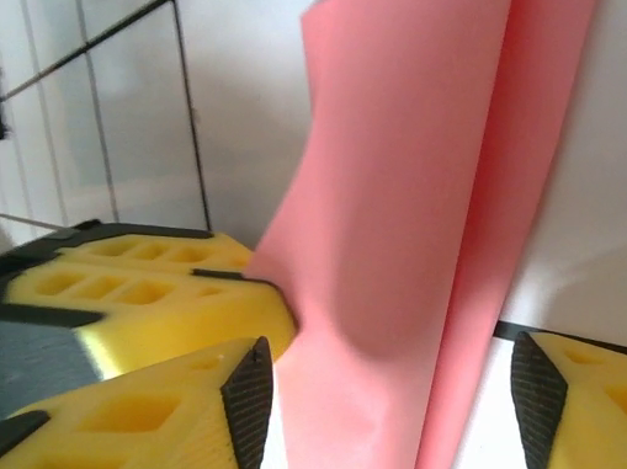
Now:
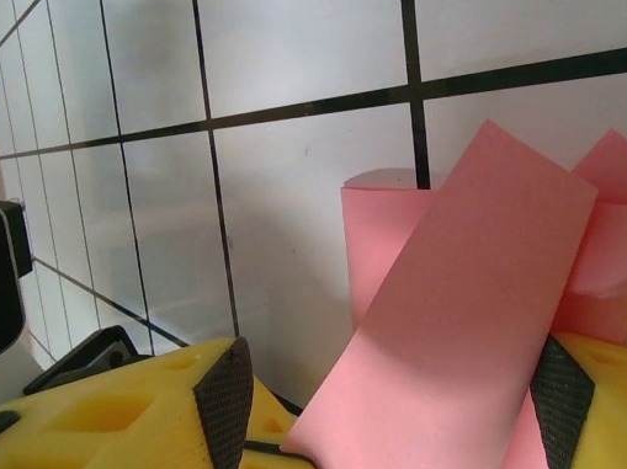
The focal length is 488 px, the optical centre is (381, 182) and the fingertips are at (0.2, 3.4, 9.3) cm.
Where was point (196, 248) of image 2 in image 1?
[163, 136]
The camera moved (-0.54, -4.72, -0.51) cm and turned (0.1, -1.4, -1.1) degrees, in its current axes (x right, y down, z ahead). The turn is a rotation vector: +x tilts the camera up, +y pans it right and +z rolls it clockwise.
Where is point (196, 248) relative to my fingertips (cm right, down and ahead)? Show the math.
In image 1: (163, 136)
Lens distortion: small
Corrected for the turn = (163, 136) rotated by (-0.1, 1.4, 1.1) degrees = (178, 133)
Disparity in y = 133 − 248 = -115 px
Pixels from centre = 133 − 182 = -49 px
Depth = (focal length × move down − pixels from centre × move ahead) ÷ disparity = (488 × (-4.72) − (-49) × (-0.51)) ÷ (-115) = (-2303.36 − 24.99) ÷ (-115) = -2328.35 ÷ (-115) = 20.2 cm
Right of the camera = (x − centre x) × depth ÷ focal length = (196 − 381) × 20.2 ÷ 488 = -7.7 cm
Down from the camera = (y − centre y) × depth ÷ focal length = (248 − 182) × 20.2 ÷ 488 = 2.7 cm
From the fingertips = (right, down, depth) − fingertips = (-7.7, 2.7, 20.2) − (0.2, 3.4, 9.3) = (-7.9, -0.7, 10.9) cm
Would the fingertips close on that exact spot? no
